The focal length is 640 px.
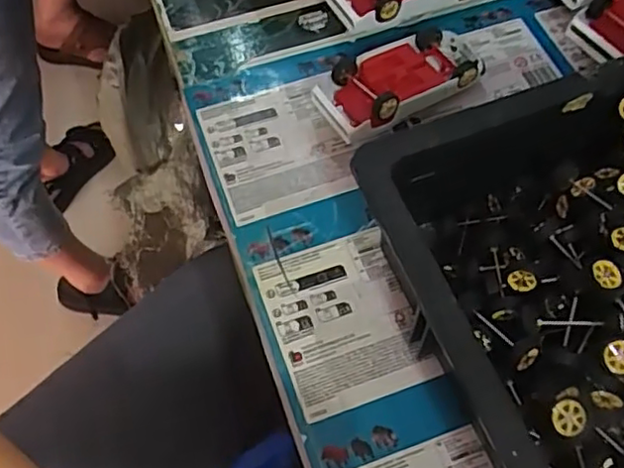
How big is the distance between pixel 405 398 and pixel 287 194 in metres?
0.16

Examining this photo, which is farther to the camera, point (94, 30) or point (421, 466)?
point (94, 30)

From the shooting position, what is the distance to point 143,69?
1047 mm

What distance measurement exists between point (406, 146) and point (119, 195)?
74.5cm

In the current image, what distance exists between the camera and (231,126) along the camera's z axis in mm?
479

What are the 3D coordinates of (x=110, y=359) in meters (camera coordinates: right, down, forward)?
(-0.169, 0.105, 0.536)

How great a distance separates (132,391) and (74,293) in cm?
63.1

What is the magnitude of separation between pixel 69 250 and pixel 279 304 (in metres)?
0.73

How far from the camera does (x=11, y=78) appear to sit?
0.71 metres

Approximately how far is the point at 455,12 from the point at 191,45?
219mm

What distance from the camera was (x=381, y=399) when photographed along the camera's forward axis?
0.39 metres

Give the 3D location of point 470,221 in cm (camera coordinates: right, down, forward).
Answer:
(10.4, -0.8, 41.9)

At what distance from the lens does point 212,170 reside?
467mm

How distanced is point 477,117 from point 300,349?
17.4cm

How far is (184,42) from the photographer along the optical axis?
1.712ft

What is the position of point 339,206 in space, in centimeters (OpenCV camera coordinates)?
(1.9, -1.9, 44.8)

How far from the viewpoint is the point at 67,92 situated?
55.59 inches

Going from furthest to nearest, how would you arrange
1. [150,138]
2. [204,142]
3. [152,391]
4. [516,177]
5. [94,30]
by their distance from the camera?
[94,30], [150,138], [152,391], [204,142], [516,177]

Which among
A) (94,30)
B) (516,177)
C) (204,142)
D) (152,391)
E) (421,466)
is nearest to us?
(421,466)

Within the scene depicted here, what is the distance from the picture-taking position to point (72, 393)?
52.5 centimetres

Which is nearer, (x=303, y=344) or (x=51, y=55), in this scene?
(x=303, y=344)

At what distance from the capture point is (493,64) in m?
0.51
